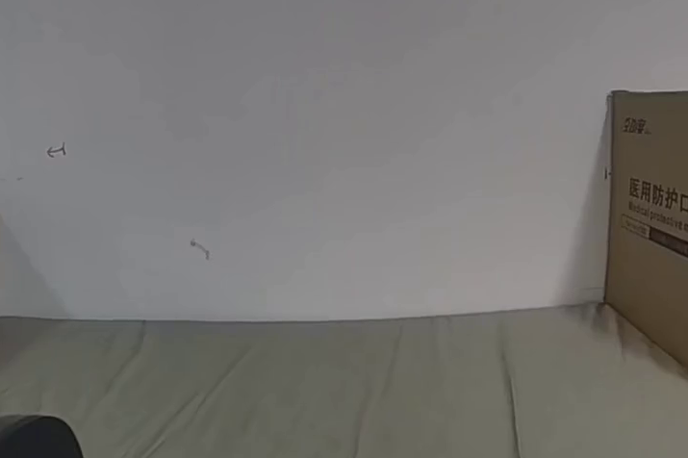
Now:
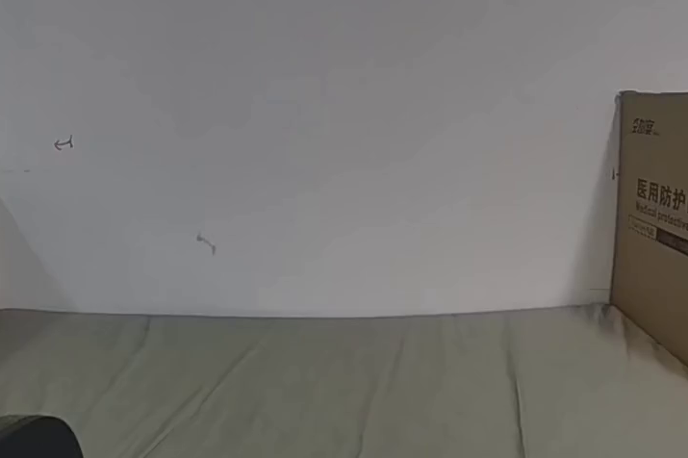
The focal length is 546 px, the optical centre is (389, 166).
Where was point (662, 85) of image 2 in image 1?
[653, 85]
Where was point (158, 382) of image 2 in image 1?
[153, 388]
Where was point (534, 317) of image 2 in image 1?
[528, 317]
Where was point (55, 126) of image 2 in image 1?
[47, 133]
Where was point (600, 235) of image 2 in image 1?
[594, 234]
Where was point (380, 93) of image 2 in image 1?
[371, 96]
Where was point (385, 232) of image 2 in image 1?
[378, 235]
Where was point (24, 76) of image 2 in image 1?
[16, 84]
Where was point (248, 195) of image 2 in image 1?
[241, 200]
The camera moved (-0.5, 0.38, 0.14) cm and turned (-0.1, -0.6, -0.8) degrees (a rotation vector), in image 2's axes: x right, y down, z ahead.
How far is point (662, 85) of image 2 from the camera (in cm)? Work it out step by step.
Same point in image 1: (653, 85)
Lens distortion: too large to triangulate
Estimated depth ≈ 116.4 cm
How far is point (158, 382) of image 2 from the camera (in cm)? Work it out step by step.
Same point in image 1: (153, 388)
Lens distortion: too large to triangulate
Estimated depth ≈ 81.6 cm
